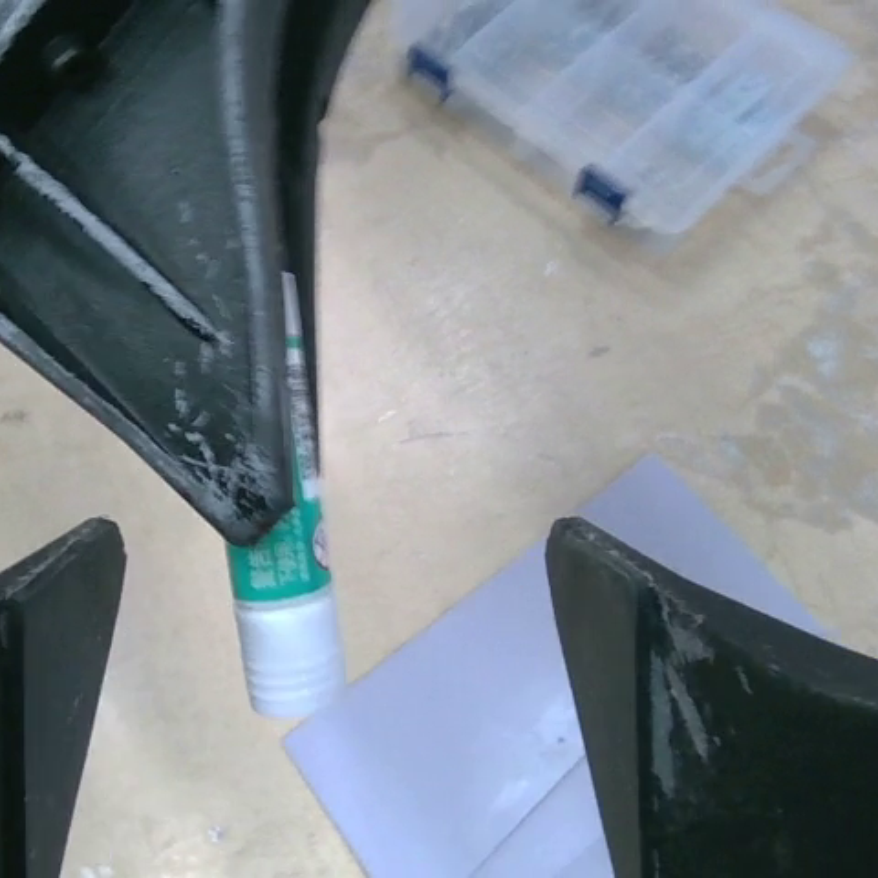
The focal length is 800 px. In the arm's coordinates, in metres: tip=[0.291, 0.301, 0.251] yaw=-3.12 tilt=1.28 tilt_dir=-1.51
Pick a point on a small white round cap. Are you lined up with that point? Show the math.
Small white round cap: pixel (288, 631)
Going straight down, the gripper lands at: (334, 590)
Gap right in the picture ≈ -0.008 m
Gap up in the picture ≈ -0.008 m
Picture right, in the arm's axes = (cos(yaw), sin(yaw)) = (cos(-3.12), sin(-3.12)) = (-1.000, -0.022)
Picture up, in the arm's axes = (-sin(yaw), cos(yaw)) = (0.022, -1.000)
Move = gap right * picture right + gap up * picture up = -0.008 * (-1.000, -0.022) + (-0.008) * (0.022, -1.000) = (0.008, 0.008) m
New position = tip + move = (0.291, 0.301) + (0.008, 0.008) = (0.299, 0.309) m
Length of the move = sqrt(0.008^2 + 0.008^2) = 0.011 m
Lined up (within 0.02 m)? 0.011 < 0.02, so yes
